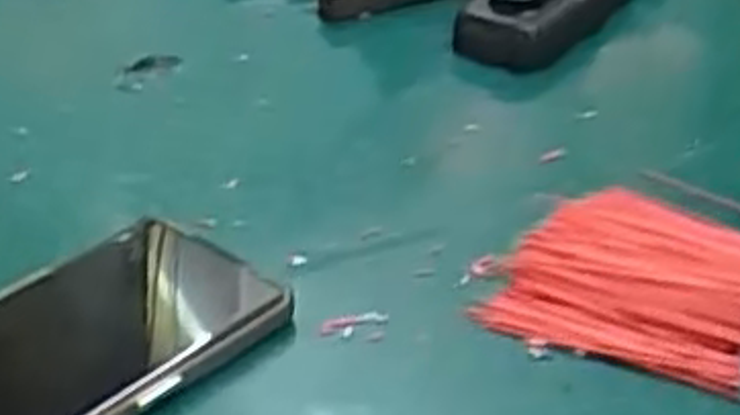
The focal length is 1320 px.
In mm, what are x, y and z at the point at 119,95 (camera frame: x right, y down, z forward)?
(-110, -49, 576)

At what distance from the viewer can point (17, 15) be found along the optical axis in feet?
2.14

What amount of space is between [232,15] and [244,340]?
26.7cm

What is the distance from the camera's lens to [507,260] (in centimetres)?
45.4

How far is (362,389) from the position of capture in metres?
0.41

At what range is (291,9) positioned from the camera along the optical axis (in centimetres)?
64.9

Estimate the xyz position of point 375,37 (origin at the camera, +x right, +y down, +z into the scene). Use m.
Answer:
(0.002, -0.079, 0.617)

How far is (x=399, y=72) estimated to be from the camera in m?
0.59

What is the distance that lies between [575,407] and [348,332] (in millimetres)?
78

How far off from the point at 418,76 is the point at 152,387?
23.9 cm

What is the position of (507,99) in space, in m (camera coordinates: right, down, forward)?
(0.059, -0.047, 0.573)

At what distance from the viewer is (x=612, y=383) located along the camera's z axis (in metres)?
0.41

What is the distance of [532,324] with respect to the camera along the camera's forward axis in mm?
429

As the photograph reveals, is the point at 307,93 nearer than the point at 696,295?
No

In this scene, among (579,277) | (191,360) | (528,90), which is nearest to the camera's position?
(191,360)

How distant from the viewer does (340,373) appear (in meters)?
0.42

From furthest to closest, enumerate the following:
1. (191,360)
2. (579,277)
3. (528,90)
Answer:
1. (528,90)
2. (579,277)
3. (191,360)

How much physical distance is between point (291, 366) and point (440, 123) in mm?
164

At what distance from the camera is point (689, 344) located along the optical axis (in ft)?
1.35

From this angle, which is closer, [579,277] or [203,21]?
[579,277]

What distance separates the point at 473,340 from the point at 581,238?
0.06m

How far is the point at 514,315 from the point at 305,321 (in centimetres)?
6.8

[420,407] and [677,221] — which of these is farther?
[677,221]
